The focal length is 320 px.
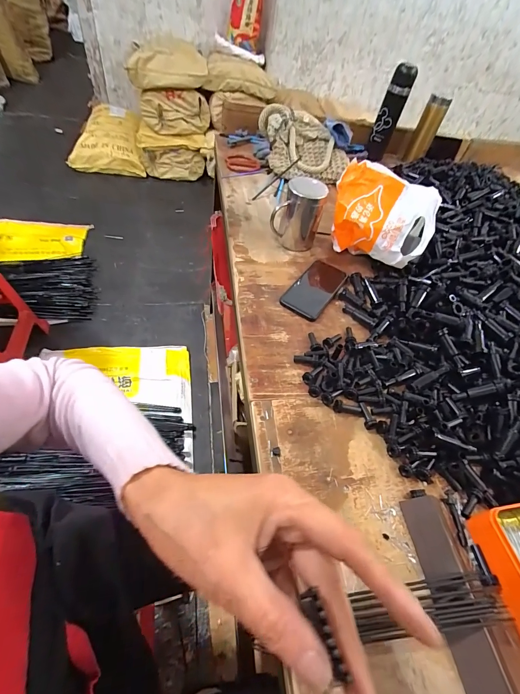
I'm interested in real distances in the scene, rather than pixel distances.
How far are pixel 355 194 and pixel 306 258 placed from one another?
14.6cm

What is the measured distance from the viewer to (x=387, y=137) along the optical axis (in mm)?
973

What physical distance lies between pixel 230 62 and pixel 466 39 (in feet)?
4.816

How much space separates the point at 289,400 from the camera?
0.464 m

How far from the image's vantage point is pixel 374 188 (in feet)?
1.996

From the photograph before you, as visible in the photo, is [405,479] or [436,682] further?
[405,479]

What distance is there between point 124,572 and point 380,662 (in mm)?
322

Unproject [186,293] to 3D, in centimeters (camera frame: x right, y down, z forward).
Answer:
(-35.8, -25.9, 156.3)

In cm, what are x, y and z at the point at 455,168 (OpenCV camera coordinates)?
(54.9, -50.0, 90.7)

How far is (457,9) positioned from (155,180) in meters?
2.009

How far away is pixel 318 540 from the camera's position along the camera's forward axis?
16.4 cm

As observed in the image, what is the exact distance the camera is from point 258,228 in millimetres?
697

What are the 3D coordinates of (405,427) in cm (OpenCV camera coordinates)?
(20.3, 11.2, 45.0)

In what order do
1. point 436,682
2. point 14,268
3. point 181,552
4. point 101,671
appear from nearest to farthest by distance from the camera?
point 181,552 → point 436,682 → point 101,671 → point 14,268

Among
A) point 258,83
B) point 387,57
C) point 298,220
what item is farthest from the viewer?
point 387,57

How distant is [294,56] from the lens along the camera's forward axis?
1.980 meters

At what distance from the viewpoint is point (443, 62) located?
6.667ft

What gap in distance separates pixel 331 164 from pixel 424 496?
31.71 inches

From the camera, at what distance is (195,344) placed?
1.390 m

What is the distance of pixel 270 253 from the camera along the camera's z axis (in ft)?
2.172

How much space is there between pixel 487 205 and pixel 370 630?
89.5 centimetres

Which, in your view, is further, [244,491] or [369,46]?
[369,46]

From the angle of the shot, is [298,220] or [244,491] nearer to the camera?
[244,491]
